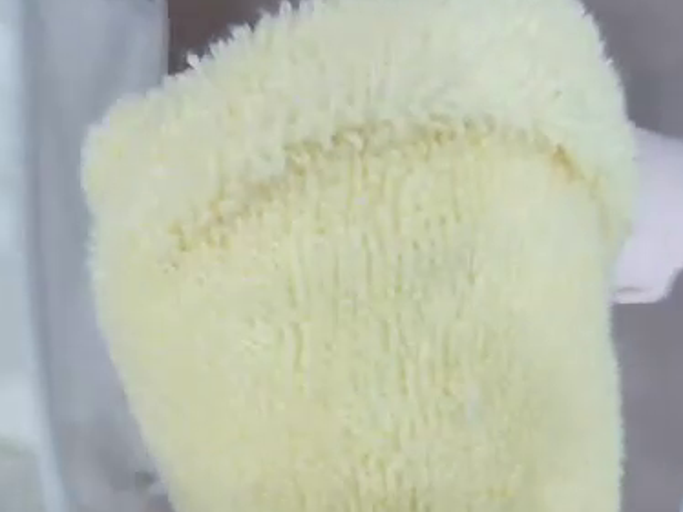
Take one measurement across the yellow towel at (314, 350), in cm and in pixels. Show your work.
Physical span: about 6.3 cm
Endpoints: (120, 370), (611, 321)
Span in the image = sqrt((611 - 120)^2 + (370 - 321)^2) = 493 px
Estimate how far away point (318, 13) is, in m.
0.071
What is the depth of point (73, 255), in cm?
21.9
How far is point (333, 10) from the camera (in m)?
0.071
